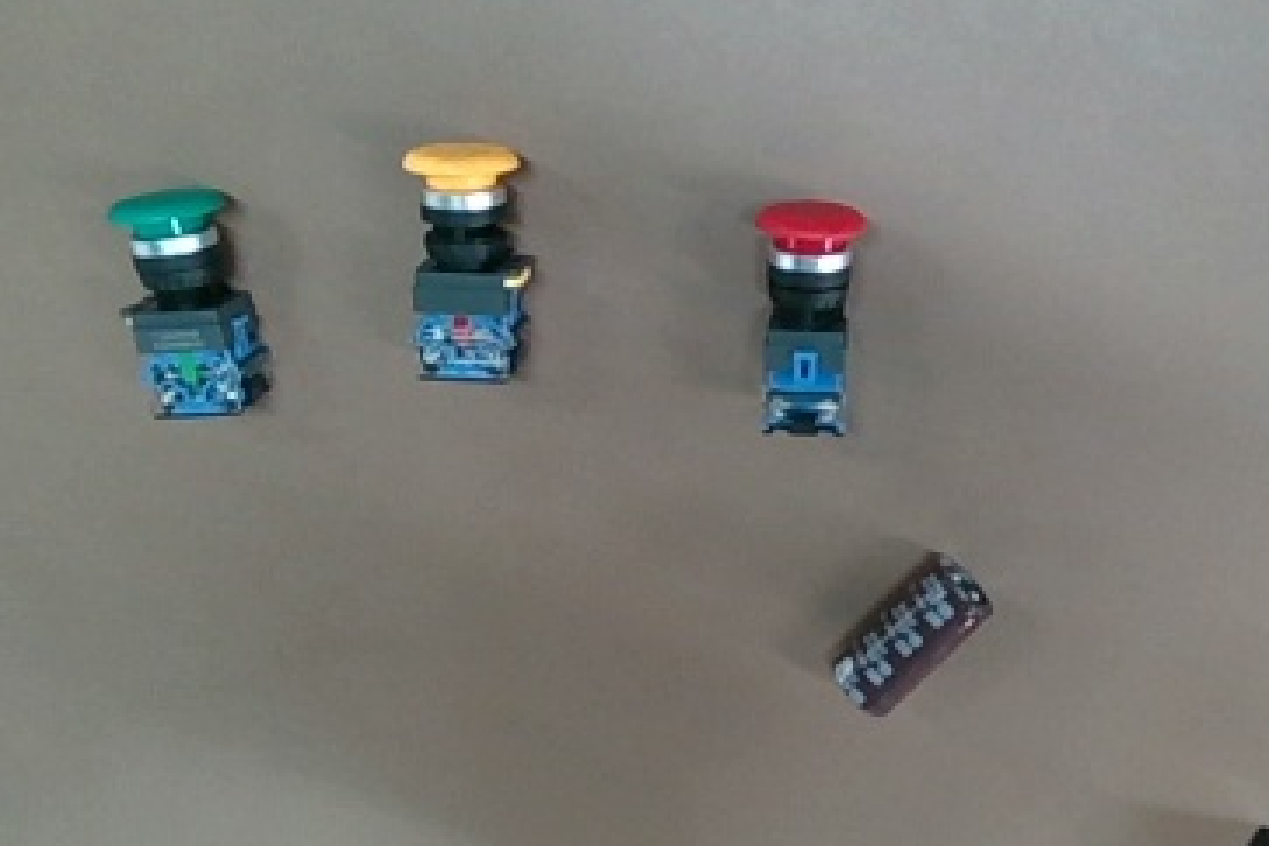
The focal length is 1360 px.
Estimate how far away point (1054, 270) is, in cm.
49.1
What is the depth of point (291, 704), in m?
0.556
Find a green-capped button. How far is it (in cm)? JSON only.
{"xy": [176, 211], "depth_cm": 46.5}
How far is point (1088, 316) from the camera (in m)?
0.496
